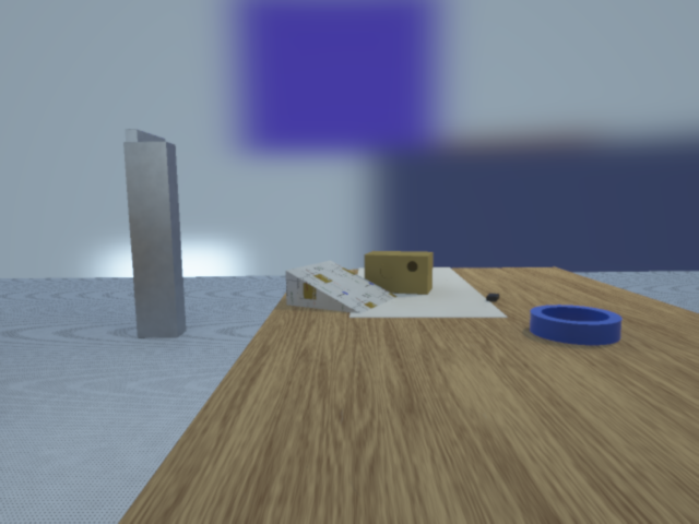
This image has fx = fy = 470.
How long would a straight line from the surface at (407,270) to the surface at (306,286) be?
19.4 centimeters

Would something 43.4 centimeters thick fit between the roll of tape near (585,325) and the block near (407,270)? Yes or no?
no

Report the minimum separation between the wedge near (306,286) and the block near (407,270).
1.2 centimeters

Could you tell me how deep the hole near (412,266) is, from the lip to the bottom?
2.1 centimeters

